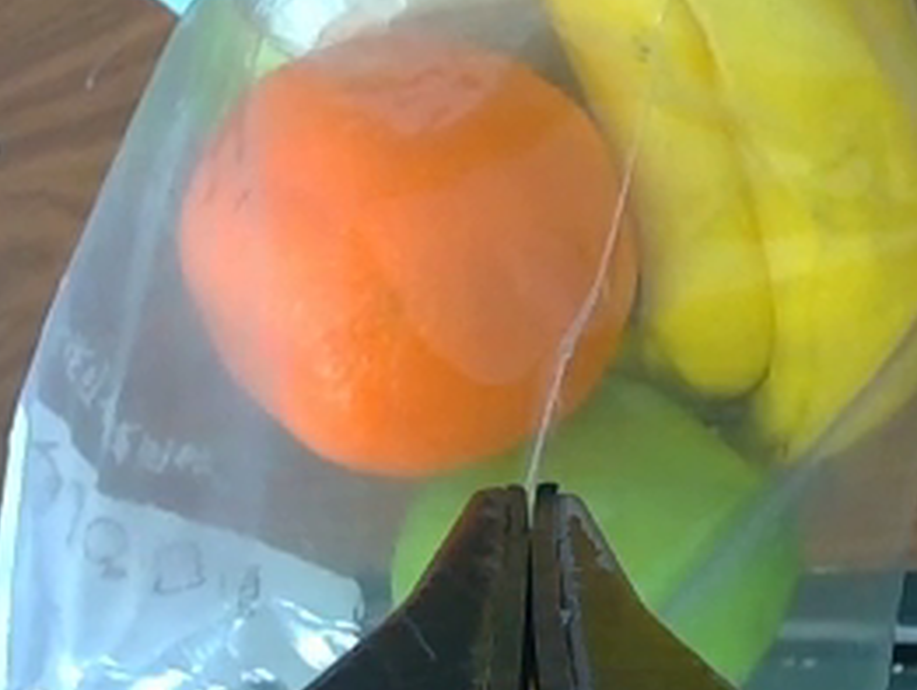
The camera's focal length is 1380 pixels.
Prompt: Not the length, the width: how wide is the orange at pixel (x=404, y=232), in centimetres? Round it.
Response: 7 centimetres

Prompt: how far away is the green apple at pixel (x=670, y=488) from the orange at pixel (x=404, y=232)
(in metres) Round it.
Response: 0.07 metres

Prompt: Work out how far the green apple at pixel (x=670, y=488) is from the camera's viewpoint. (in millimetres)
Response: 247 millimetres

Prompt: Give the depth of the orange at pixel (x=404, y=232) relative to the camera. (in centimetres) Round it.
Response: 22 centimetres

